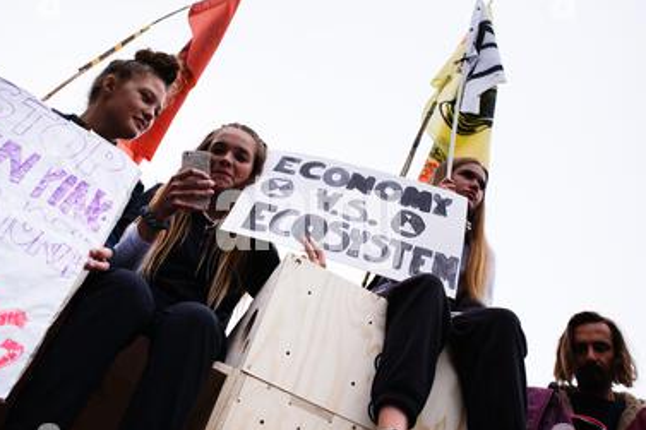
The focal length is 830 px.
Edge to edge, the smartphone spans 0.07 metres.
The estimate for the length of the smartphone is 0.15 metres.
